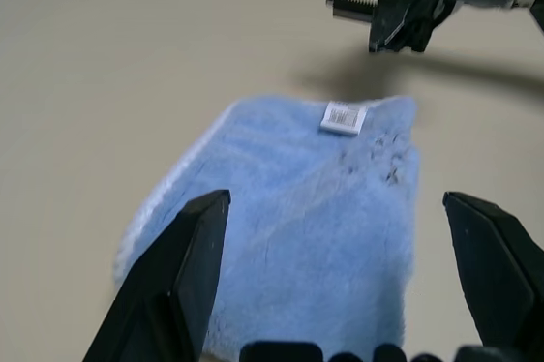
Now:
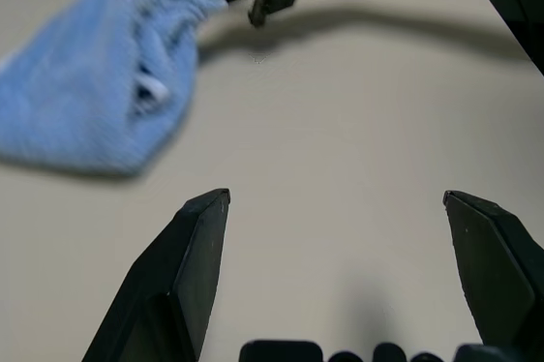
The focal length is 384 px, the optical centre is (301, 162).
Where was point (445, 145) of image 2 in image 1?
hidden
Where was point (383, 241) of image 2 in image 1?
[439, 329]
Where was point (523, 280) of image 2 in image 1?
on the gripper
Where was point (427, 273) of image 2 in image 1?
out of view
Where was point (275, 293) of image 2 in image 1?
out of view
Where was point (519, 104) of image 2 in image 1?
out of view
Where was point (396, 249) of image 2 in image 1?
[452, 340]
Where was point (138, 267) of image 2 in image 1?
on the gripper
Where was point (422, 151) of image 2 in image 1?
hidden
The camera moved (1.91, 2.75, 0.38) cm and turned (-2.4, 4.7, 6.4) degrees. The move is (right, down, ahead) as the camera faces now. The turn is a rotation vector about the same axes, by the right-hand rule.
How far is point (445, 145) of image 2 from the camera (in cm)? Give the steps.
Match in image 1: hidden, so can't triangulate
Depth by eye ≈ 24.4 cm
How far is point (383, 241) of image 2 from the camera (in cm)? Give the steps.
Match in image 1: (439, 329)
Lens distortion: small
Corrected for the turn = (439, 329) rotated by (2.4, -4.7, -6.4) degrees = (418, 292)
Parallax in y = 292 - 241 = 51 px
Pixels from centre = 292 - 162 = 130 px
Depth = (focal length * move down - pixels from centre * move ahead) / parallax = (384 * 2.75 - 130 * 0.38) / 51 = (1056 - 49.4) / 51 = 1006.6 / 51 = 19.7 cm
